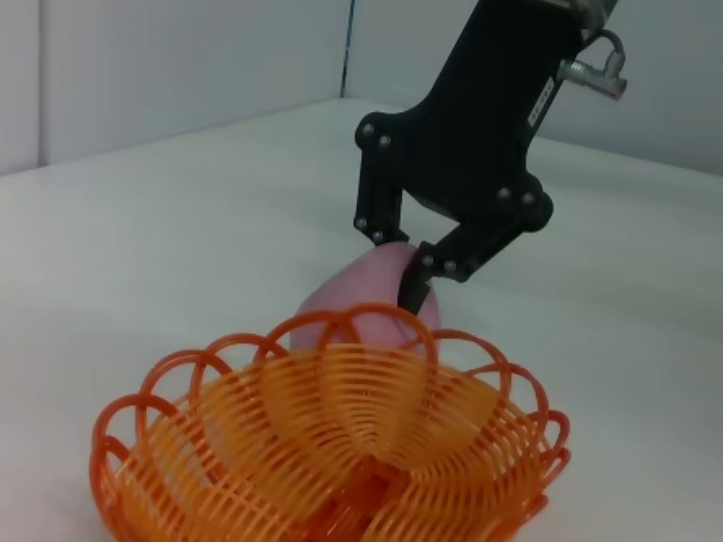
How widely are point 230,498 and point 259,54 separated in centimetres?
50.7

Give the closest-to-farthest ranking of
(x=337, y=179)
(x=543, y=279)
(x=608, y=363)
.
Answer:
(x=608, y=363) < (x=543, y=279) < (x=337, y=179)

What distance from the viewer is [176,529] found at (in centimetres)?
29.3

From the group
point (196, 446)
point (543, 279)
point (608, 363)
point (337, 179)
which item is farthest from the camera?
point (337, 179)

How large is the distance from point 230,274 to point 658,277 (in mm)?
240

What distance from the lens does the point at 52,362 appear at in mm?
382

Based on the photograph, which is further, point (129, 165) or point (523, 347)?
point (129, 165)

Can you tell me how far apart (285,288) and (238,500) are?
6.81 inches

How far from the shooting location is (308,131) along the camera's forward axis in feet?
2.47

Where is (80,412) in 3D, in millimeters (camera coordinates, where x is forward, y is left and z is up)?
(352, 99, -50)

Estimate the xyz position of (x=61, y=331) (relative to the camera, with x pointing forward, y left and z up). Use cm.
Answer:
(40.5, 12.2, -2.5)

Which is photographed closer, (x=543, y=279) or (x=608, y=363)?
(x=608, y=363)

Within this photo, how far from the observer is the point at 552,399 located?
406 mm

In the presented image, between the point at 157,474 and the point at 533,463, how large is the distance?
0.12 meters

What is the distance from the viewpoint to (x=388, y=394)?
35.5 centimetres

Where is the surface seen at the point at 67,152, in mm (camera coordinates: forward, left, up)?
(616, 183, 74)

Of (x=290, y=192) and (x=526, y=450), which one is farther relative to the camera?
(x=290, y=192)

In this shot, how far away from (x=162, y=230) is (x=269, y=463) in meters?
0.23

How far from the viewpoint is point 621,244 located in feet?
1.96

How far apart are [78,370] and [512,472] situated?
0.548 ft

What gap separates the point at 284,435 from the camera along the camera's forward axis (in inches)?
13.27

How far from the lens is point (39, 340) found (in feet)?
1.30

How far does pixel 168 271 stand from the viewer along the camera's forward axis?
1.557ft
